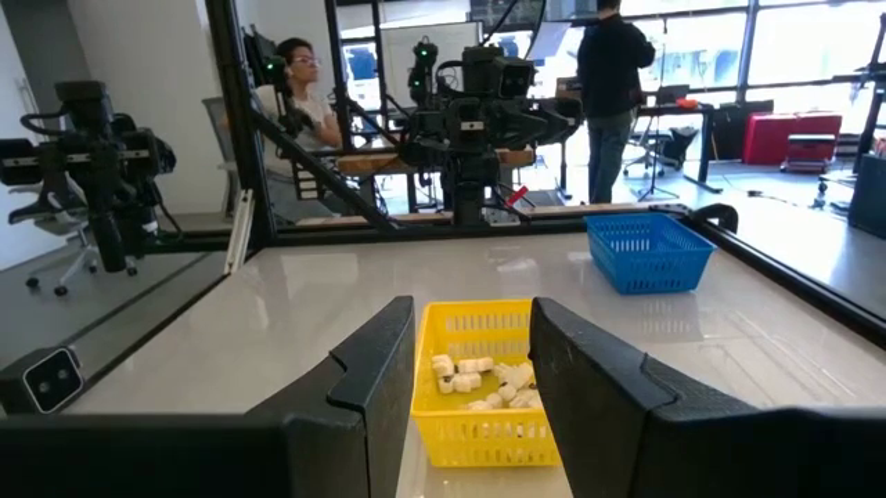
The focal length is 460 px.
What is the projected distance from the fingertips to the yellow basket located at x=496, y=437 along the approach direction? The fingertips would come level with the yellow basket located at x=496, y=437 after a forward move of 5.5 in.
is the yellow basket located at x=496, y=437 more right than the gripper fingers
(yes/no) Yes.
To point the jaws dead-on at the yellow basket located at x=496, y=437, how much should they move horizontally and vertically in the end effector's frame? To line the gripper up with the yellow basket located at x=496, y=437 in its own frame, it should move 1.0 in to the right and 6.6 in down.
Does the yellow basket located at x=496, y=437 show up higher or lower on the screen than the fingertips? The yellow basket located at x=496, y=437 is lower in the image.
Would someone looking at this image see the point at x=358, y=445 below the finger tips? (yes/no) Yes.
